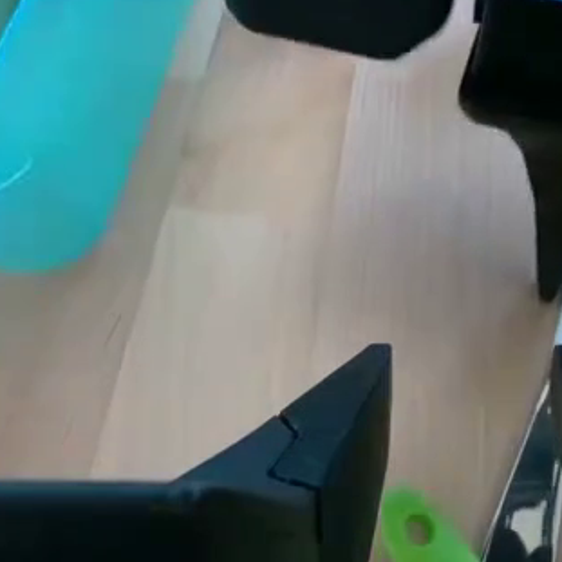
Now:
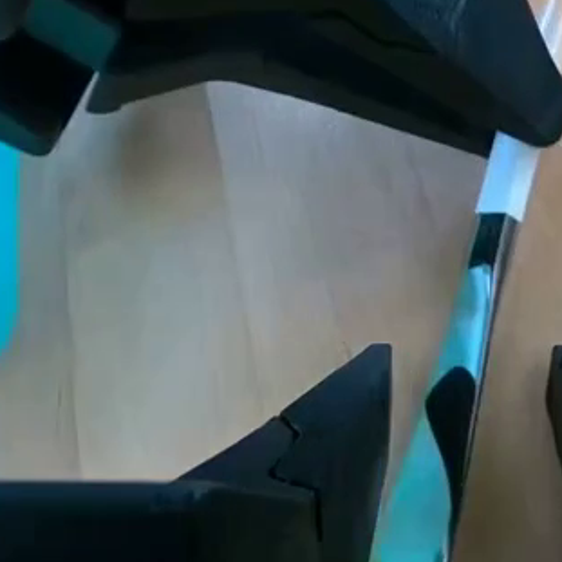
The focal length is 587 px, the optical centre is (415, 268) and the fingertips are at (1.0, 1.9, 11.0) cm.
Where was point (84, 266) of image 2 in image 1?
[181, 223]
